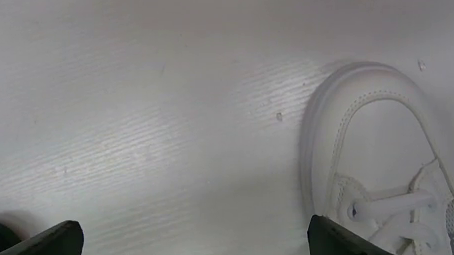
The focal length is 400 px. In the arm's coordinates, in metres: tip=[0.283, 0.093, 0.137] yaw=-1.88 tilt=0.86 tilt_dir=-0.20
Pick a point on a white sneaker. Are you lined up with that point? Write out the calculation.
White sneaker: pixel (371, 154)
Spot straight below the gripper: (221, 202)
Offset right in the image ≈ 0.091 m
Offset up in the image ≈ 0.030 m
Image right, in the arm's axes = (cos(yaw), sin(yaw)) = (cos(-1.88), sin(-1.88)) = (-0.304, -0.953)
Image up, in the arm's axes = (-sin(yaw), cos(yaw)) = (0.953, -0.304)
Move = offset right × image right + offset up × image up = 0.091 × (-0.304, -0.953) + 0.030 × (0.953, -0.304) = (0.001, -0.096) m
Goal = tip + move = (0.283, 0.093) + (0.001, -0.096) = (0.284, -0.003) m
Length of the move = √(0.001² + (-0.096)²) = 0.096 m
Lined up (within 0.02 m)? 0.096 ≥ 0.02, so no
